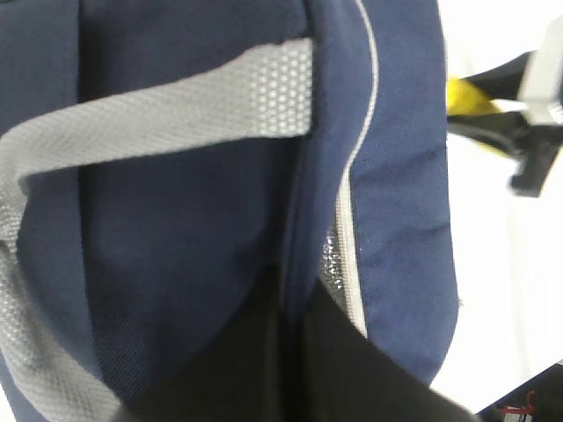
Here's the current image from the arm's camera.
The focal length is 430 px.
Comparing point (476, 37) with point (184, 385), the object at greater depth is point (476, 37).
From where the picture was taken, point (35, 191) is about 121 mm away.
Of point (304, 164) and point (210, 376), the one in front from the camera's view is point (210, 376).
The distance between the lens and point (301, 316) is 91 mm.
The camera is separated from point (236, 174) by 116 mm.
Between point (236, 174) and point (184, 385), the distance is 63 mm.
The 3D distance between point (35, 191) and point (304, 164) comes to 76 mm.
